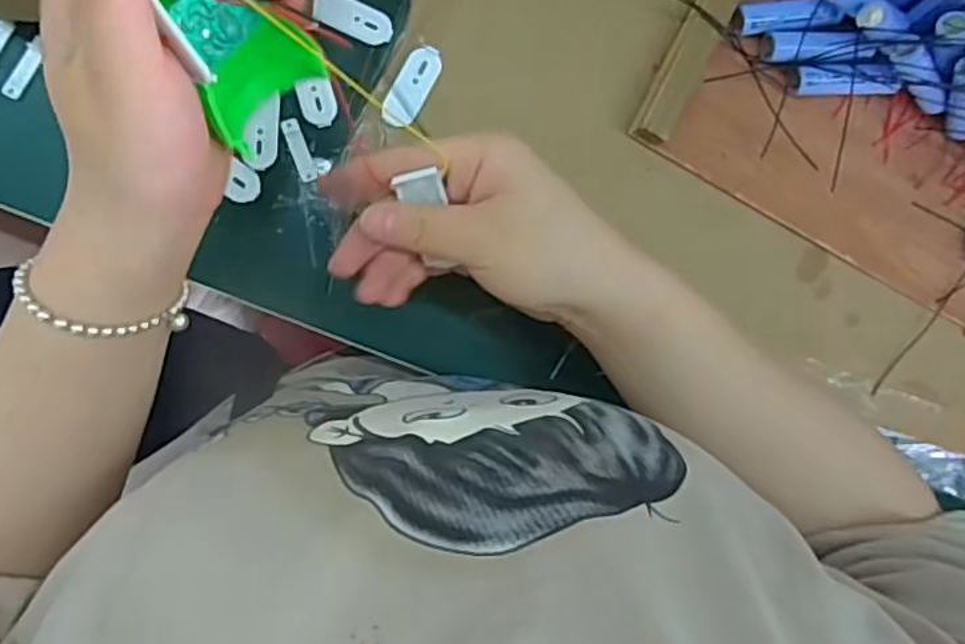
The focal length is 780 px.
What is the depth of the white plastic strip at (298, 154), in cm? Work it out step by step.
Edge pixels: (287, 119), (313, 182)
True size ≈ 3.9 cm
Size in the image = √((313 − 287)² + (182 − 119)²) = 68 px
Distance = focal length × true size / size in the image = 780 × 3.9 / 68 = 44.7 cm
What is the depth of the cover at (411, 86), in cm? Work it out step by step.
Edge pixels: (432, 47), (391, 126)
True size ≈ 5.1 cm
Size in the image = √((432 − 391)² + (126 − 47)²) = 89 px
Distance = focal length × true size / size in the image = 780 × 5.1 / 89 = 44.7 cm
